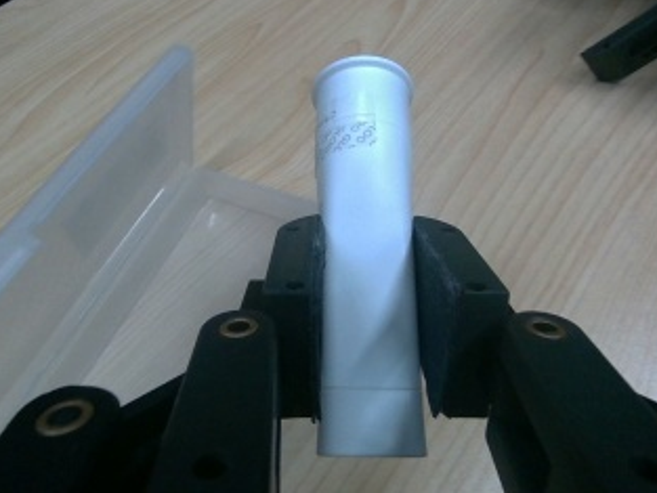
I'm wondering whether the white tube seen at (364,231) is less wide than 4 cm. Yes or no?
Yes.
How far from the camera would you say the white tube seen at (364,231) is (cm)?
9.5
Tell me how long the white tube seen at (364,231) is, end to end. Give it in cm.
8.7
